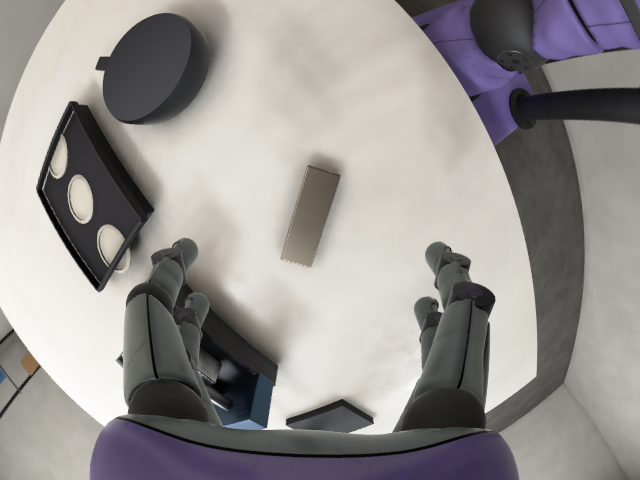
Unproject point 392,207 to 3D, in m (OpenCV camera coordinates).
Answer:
(0.068, -0.030, 0.217)

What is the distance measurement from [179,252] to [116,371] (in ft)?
1.61

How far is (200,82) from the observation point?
0.16m

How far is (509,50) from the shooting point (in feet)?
0.47

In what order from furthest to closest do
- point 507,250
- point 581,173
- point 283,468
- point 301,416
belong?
point 581,173 → point 301,416 → point 507,250 → point 283,468

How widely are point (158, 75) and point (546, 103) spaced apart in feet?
1.79

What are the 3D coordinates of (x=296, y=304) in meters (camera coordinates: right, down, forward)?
(-0.025, 0.069, 0.252)

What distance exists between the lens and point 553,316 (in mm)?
1290

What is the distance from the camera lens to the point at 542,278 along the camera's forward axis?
114.0 cm

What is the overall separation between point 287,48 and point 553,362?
3.46 m

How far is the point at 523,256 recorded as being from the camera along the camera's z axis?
0.787 feet

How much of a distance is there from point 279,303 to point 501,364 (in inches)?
16.58

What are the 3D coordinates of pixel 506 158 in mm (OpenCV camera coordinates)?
(912, -398, 886)

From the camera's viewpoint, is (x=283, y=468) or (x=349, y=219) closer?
(x=283, y=468)

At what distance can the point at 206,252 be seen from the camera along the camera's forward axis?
0.752 ft

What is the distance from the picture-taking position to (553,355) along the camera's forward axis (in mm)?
1524

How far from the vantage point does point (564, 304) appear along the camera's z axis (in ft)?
4.13

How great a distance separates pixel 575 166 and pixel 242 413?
6.465ft

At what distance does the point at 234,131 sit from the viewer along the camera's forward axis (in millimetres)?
190

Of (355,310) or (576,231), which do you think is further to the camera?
(576,231)

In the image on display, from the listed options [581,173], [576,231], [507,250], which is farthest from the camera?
[576,231]

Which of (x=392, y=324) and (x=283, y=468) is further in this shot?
(x=392, y=324)

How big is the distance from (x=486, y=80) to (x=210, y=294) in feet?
1.49
